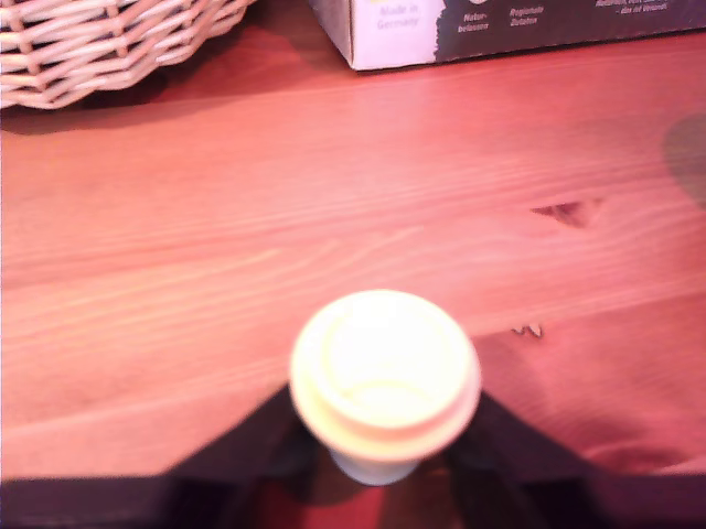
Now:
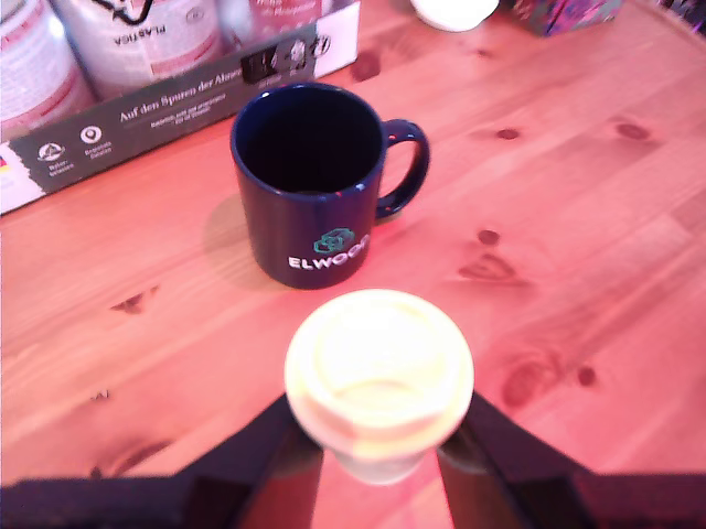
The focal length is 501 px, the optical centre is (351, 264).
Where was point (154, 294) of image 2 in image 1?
[599, 208]
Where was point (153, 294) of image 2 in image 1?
[598, 208]
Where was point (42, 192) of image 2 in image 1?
[433, 55]
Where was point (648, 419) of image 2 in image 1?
out of view
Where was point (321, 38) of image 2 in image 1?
out of view
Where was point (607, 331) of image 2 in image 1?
out of view
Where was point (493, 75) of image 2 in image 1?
out of view
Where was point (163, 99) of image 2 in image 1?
out of view
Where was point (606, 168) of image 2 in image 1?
out of view
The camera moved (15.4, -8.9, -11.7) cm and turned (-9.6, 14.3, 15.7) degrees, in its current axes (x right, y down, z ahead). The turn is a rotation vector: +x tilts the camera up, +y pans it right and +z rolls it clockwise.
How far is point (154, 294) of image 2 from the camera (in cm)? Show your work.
Match in image 1: (599, 208)
Lens distortion: small
Without the rotation = (599, 208) rotated by (9.6, -14.3, -15.7) degrees = (432, 83)
Shift in x = 432 − 154 = 278 px
Pixels from centre = 432 − 351 = 81 px
Depth = (focal length × move right − pixels from centre × move ahead) / shift = (501 × 15.4 − 81 × (-11.7)) / 278 = (7715.4 − (-947.7)) / 278 = 8663.1 / 278 = 31.2 cm
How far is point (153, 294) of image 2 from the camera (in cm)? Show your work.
Match in image 1: (598, 208)
Lens distortion: small
Without the rotation = (598, 208) rotated by (9.6, -14.3, -15.7) degrees = (431, 83)
Shift in x = 431 − 153 = 278 px
Pixels from centre = 431 − 351 = 80 px
Depth = (focal length × move right − pixels from centre × move ahead) / shift = (501 × 15.4 − 80 × (-11.7)) / 278 = (7715.4 − (-936)) / 278 = 8651.4 / 278 = 31.1 cm
